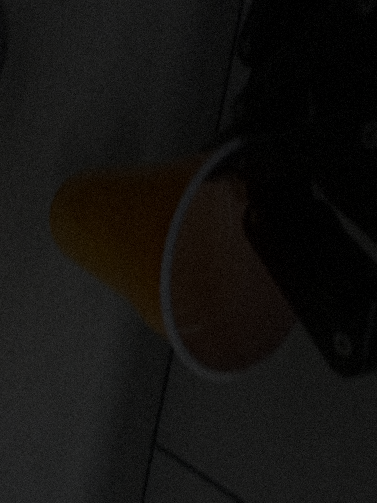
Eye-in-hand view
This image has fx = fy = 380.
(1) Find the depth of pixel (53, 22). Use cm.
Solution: ~24.9cm
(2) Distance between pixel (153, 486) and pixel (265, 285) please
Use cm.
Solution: ~29.2cm
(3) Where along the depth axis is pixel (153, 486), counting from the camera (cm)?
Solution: ~37.7cm
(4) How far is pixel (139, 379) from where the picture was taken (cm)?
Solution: ~35.7cm
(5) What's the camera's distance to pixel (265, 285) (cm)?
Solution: ~18.2cm
